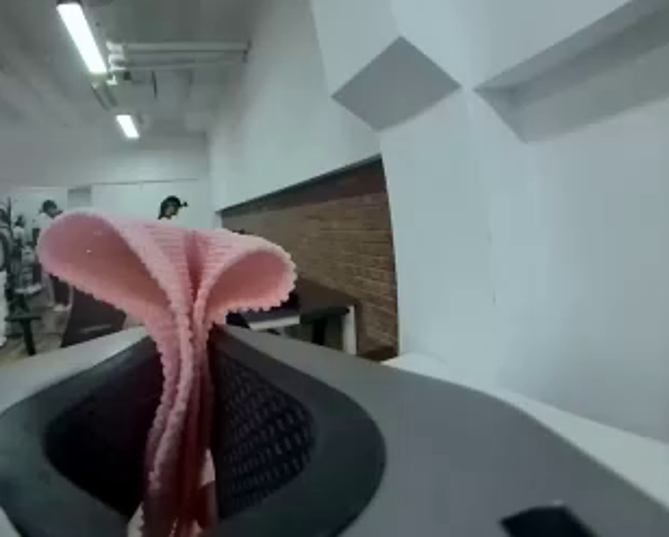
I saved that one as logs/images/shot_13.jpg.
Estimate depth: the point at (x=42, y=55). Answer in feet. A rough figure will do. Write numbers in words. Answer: Seven feet
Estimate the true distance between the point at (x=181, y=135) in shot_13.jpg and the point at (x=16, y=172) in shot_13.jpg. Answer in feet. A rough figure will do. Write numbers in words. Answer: Nine feet
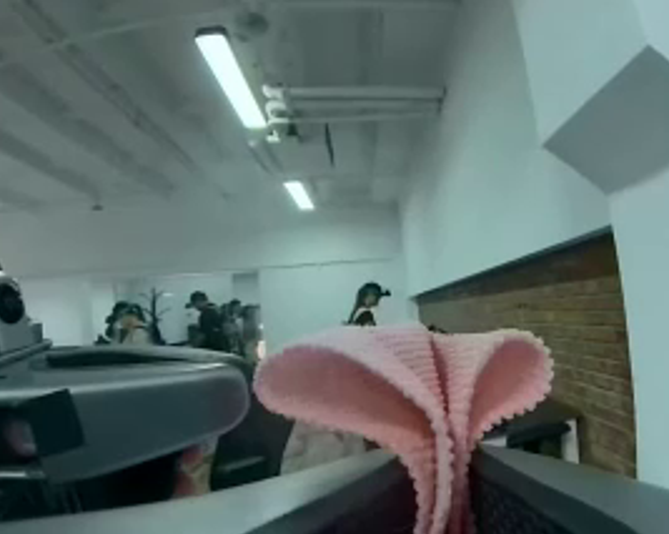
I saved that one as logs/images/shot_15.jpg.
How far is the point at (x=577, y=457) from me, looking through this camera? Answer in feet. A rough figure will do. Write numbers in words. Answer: Four feet
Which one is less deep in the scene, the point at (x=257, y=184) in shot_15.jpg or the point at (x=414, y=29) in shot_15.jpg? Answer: The point at (x=414, y=29) in shot_15.jpg
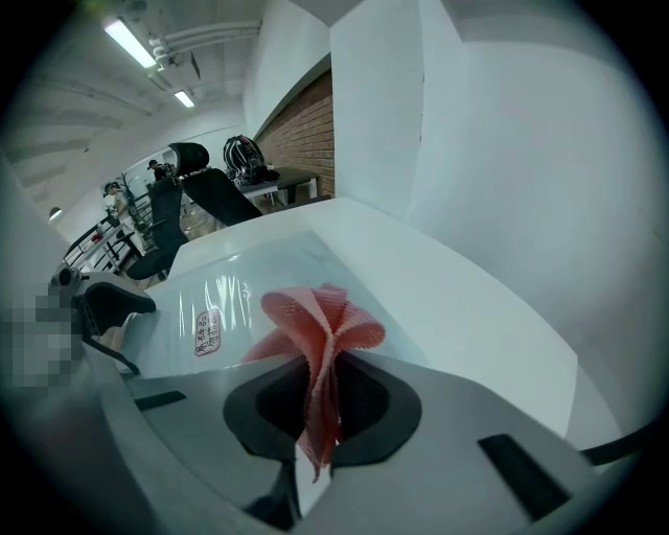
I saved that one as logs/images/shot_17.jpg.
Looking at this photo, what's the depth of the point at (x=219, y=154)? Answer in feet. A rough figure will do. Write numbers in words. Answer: Ten feet
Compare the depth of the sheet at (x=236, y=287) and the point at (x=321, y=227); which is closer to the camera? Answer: The sheet at (x=236, y=287)
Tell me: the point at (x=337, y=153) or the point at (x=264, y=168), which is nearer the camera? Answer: The point at (x=337, y=153)
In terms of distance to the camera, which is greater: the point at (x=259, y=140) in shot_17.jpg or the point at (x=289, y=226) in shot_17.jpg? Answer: The point at (x=259, y=140) in shot_17.jpg
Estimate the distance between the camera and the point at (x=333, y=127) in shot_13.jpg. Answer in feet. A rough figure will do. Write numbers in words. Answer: Five feet
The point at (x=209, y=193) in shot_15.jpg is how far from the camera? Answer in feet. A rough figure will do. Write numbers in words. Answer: Eighteen feet
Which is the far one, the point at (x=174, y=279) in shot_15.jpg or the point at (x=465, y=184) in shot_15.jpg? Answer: The point at (x=174, y=279) in shot_15.jpg
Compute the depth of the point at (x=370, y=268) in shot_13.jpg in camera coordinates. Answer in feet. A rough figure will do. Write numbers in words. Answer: Six feet
